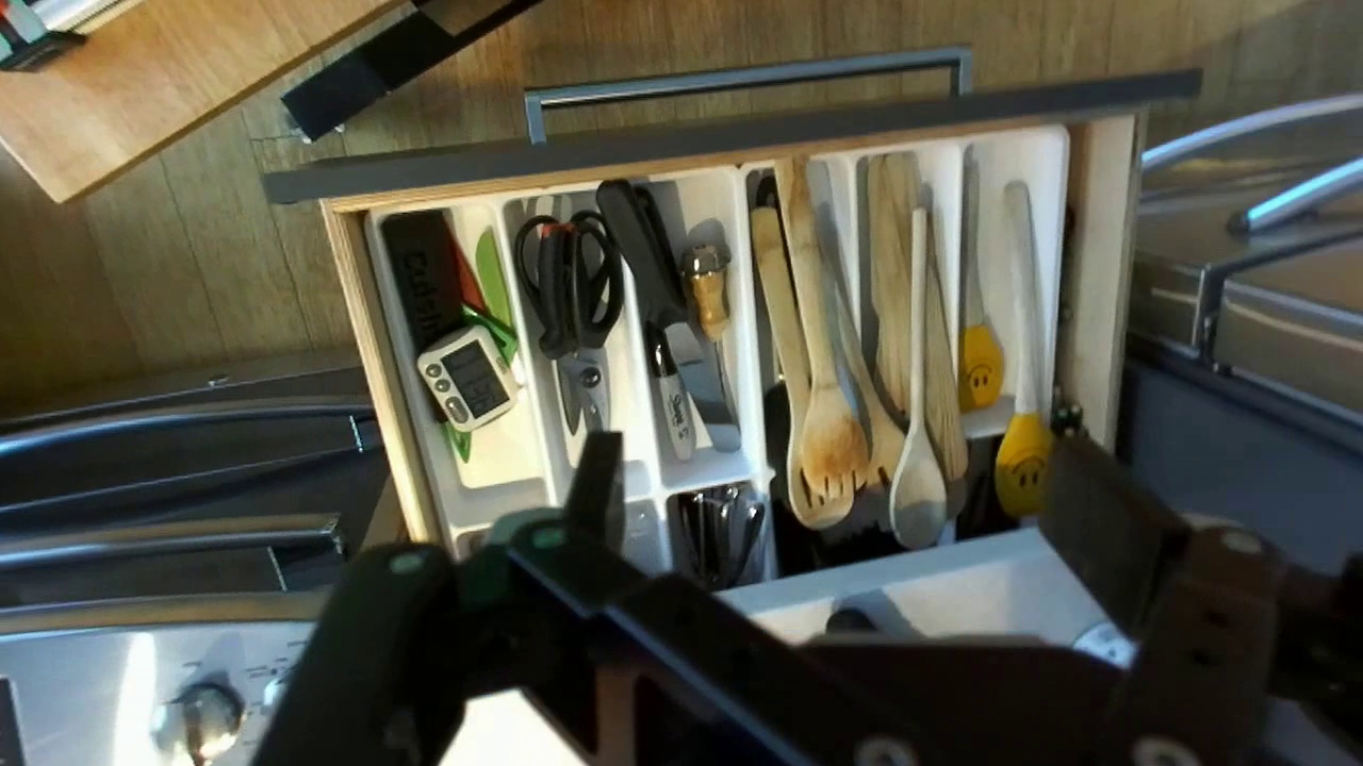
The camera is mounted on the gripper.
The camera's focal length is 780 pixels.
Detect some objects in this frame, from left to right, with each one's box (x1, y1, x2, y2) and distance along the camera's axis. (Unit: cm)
- open wooden drawer: [265, 72, 1200, 569]; 67.3 cm
- white utensil tray: [364, 126, 1069, 571]; 69.6 cm
- white digital timer: [417, 324, 519, 432]; 63.3 cm
- green plastic utensil: [475, 229, 514, 328]; 62.8 cm
- black scissors: [514, 211, 624, 433]; 61.5 cm
- wooden handled tool: [684, 245, 729, 343]; 63.9 cm
- wooden spoon: [751, 207, 854, 530]; 63.9 cm
- wooden spoon: [775, 156, 869, 500]; 66.6 cm
- wooden spatula: [867, 155, 912, 423]; 66.9 cm
- wooden spoon: [890, 209, 948, 549]; 70.9 cm
- wooden spatula: [958, 148, 1005, 411]; 74.7 cm
- wooden spatula: [995, 181, 1053, 517]; 74.0 cm

